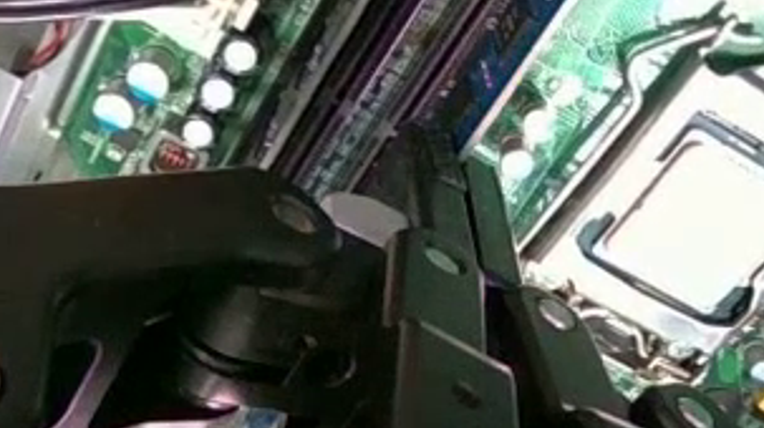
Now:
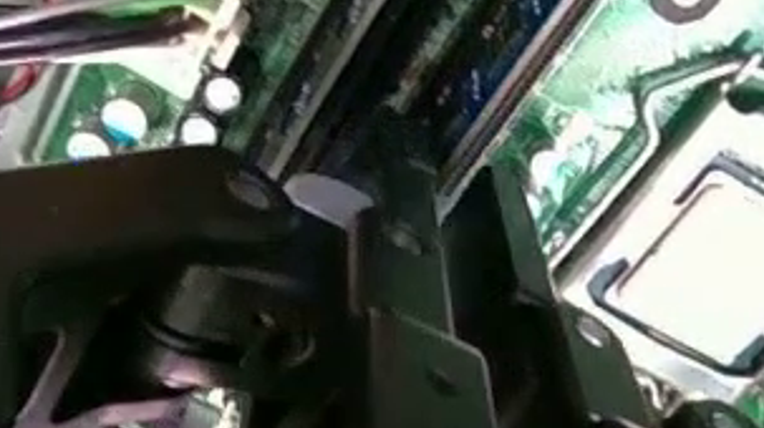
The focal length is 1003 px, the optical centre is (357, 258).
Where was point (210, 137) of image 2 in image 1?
[227, 97]
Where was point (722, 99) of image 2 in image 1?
[701, 62]
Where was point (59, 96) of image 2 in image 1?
[87, 56]
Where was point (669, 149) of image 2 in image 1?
[652, 110]
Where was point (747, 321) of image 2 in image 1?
[725, 272]
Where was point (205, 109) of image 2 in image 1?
[223, 70]
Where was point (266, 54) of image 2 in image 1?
[279, 20]
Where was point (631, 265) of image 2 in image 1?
[617, 219]
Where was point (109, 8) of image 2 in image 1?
out of view
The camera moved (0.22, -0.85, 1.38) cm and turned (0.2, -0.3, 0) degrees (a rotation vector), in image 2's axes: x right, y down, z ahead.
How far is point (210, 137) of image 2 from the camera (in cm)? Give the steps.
Match in image 1: (227, 97)
Lens distortion: small
Without the rotation = (227, 97) rotated by (-0.2, 0.3, 0) degrees = (232, 101)
Shift in y = 101 - 137 = -36 px
Pixels from centre = 101 - 258 = -157 px
Depth = (focal length * move down - pixels from centre * move ahead) / shift = (1003 * (-0.85) - (-157) * 1.38) / (-36) = (-852.55 - (-216.66)) / (-36) = -635.89 / (-36) = 17.7 cm
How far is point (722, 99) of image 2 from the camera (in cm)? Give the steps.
Match in image 1: (701, 62)
Lens distortion: small
Without the rotation = (701, 62) rotated by (-0.2, 0.3, 0) degrees = (707, 65)
Shift in y = 65 - 99 = -34 px
Pixels from centre = 65 - 258 = -193 px
Depth = (focal length * move down - pixels from centre * move ahead) / shift = (1003 * (-0.85) - (-193) * 1.38) / (-34) = (-852.55 - (-266.34)) / (-34) = -586.21 / (-34) = 17.2 cm
